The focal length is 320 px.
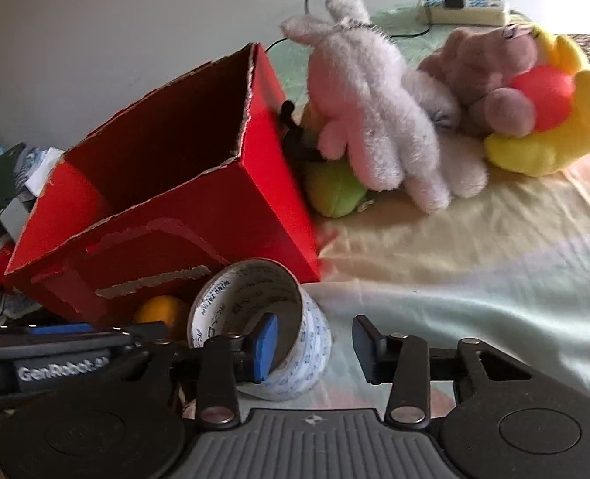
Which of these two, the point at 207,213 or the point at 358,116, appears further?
the point at 358,116

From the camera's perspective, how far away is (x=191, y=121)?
1.015ft

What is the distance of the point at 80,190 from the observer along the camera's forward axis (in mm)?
327

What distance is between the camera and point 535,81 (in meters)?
0.168

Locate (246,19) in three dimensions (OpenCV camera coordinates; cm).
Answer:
(-10.2, -43.7, 53.5)

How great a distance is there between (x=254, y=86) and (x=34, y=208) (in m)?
0.261

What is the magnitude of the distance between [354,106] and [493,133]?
110 millimetres

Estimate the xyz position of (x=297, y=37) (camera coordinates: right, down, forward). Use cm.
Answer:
(0.0, -14.1, 19.6)

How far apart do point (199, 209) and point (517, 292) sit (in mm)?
194

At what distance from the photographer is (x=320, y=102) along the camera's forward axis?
0.667ft

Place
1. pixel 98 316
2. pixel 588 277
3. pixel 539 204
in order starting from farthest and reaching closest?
1. pixel 98 316
2. pixel 539 204
3. pixel 588 277

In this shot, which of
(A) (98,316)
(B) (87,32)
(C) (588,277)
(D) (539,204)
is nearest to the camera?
(C) (588,277)

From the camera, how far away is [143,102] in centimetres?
28.4

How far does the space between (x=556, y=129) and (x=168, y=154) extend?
37.8 centimetres

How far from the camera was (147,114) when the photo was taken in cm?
29.7

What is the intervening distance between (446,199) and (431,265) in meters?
0.050

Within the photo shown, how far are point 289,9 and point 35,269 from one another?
0.602 metres

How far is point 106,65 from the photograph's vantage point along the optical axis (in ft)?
1.913

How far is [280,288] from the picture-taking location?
20.8cm

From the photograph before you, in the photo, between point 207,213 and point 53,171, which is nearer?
point 207,213

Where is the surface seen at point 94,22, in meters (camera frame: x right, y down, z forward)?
(-0.445, -0.473, 0.488)

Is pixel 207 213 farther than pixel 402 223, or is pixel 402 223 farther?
pixel 402 223

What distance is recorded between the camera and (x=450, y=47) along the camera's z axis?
0.212 metres
